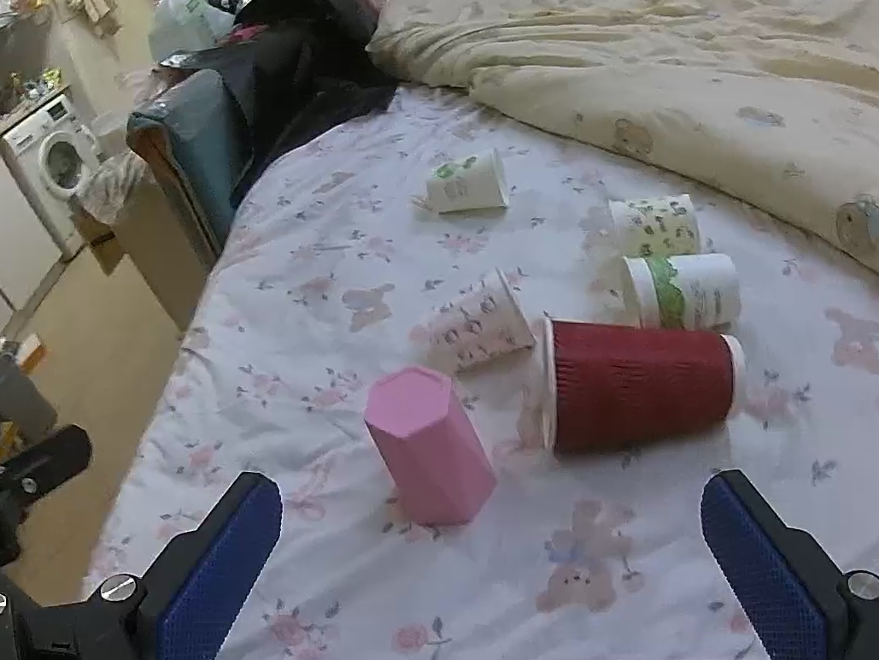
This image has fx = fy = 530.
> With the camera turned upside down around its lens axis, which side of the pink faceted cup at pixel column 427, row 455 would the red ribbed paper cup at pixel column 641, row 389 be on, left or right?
left
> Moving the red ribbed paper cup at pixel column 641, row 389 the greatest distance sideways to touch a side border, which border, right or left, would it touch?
left
